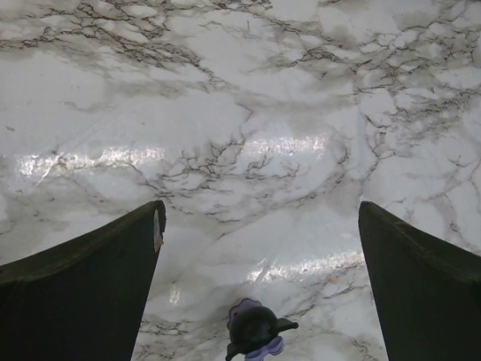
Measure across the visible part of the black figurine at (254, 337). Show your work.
Actual size ~ 4.5 cm
Edges: (228, 323), (280, 352)
Size in the image = sqrt((280 - 228)**2 + (352 - 323)**2) = 60 px
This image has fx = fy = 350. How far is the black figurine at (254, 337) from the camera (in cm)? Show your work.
Distance = focal length * actual size / size in the image = 350 * 4.5 / 60 = 26.2 cm
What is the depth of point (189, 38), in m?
0.297
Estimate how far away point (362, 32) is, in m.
0.355
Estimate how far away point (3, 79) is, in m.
0.251
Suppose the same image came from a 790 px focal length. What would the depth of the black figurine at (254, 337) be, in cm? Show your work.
Distance = focal length * actual size / size in the image = 790 * 4.5 / 60 = 59.2 cm
